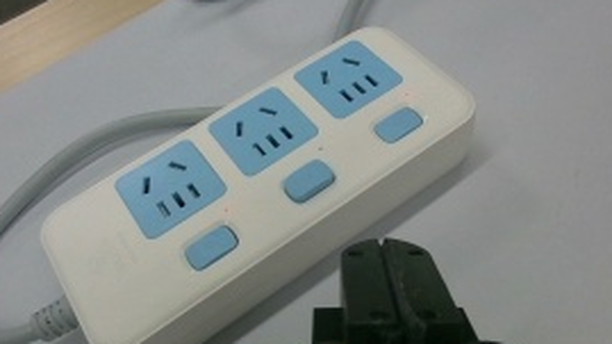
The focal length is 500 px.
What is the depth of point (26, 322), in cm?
19.8
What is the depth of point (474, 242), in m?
0.20
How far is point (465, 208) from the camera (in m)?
0.20
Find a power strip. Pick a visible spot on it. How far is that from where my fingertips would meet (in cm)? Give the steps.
Where the fingertips would meet: pixel (383, 279), depth ≈ 11.4 cm
Power strip: pixel (192, 233), depth ≈ 17.6 cm
Ahead = object depth - fingertip depth = 17.6 - 11.4 = 6.2 cm
Right of the fingertips ≈ -6.3 cm
Down from the fingertips ≈ -1.2 cm
Distance = √(ahead² + right² + down²) = √(6.2² + (-6.3)² + (-1.2)²) = 8.9 cm
